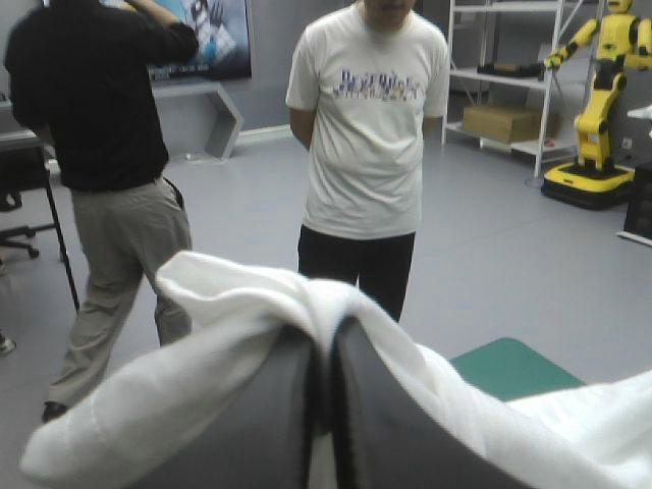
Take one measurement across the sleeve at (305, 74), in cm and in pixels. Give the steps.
Actual size ≈ 17.0 cm
Endpoints: (300, 109), (310, 49)
Size in pixels = √((310 - 300)² + (109 - 49)²) = 61 px
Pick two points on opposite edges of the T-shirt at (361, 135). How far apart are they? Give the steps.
Actual size ≈ 58.1 cm
Endpoints: (349, 237), (375, 31)
Size in pixels = √((375 - 349)² + (237 - 31)²) = 208 px
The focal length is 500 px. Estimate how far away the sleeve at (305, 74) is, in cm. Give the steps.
Depth = focal length × actual size / size in pixels = 500 × 17.0 / 61 = 139.3 cm
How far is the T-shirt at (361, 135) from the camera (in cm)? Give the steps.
Depth = focal length × actual size / size in pixels = 500 × 58.1 / 208 = 139.7 cm
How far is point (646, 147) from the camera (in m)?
3.57
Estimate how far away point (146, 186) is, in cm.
160.2
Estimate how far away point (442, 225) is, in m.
3.48
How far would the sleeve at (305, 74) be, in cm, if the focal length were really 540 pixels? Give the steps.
Depth = focal length × actual size / size in pixels = 540 × 17.0 / 61 = 150.5 cm
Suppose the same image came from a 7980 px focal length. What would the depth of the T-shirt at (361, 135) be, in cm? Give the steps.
Depth = focal length × actual size / size in pixels = 7980 × 58.1 / 208 = 2229.0 cm
